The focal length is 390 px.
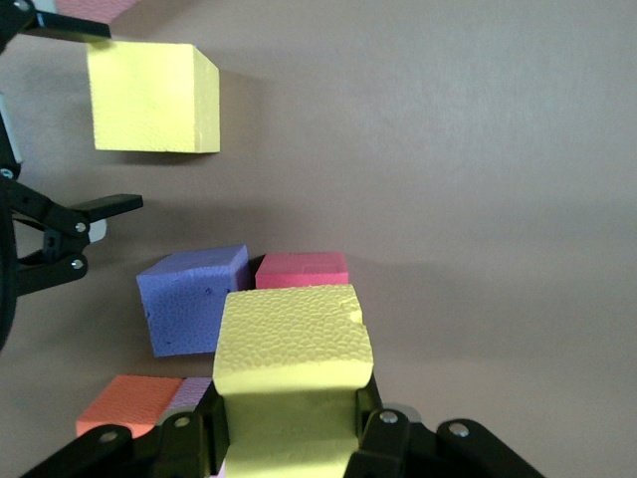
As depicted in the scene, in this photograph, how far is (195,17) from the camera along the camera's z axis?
268mm

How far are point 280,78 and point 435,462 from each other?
10.01 inches

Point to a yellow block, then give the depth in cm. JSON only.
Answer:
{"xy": [293, 344], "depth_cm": 13.5}

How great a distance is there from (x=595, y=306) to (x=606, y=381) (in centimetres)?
7.2

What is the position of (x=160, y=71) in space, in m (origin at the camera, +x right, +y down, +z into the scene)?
(-0.090, -0.095, 0.215)

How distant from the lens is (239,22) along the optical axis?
26.8cm

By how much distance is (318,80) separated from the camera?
27.6 centimetres

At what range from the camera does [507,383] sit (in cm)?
32.9

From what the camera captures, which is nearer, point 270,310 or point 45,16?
point 270,310

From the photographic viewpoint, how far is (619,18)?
0.269m

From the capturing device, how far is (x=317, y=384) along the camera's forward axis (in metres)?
0.127

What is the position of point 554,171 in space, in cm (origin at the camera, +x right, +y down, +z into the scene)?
(17.8, -5.3, 29.1)

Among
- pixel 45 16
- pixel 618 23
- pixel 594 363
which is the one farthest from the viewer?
pixel 594 363

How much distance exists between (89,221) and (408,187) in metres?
0.214

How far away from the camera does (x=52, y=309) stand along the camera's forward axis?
0.313m

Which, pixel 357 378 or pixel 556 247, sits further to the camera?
pixel 556 247

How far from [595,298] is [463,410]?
145 mm

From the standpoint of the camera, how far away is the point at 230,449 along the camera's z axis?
131 mm
